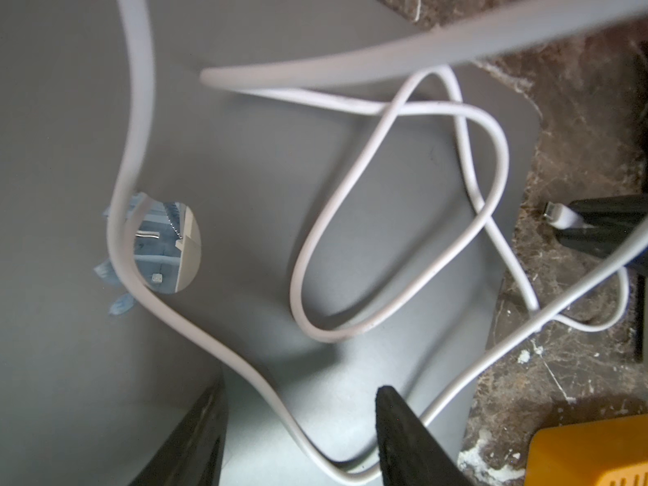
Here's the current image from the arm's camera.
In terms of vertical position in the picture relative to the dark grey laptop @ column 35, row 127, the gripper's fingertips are further down.
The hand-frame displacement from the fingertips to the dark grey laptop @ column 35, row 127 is 7.4 cm to the left, 8.1 cm up and 2.1 cm forward.
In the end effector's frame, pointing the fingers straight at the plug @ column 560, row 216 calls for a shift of 14.8 cm to the right and 3.2 cm up.
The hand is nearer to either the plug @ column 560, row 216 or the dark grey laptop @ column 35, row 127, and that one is the dark grey laptop.
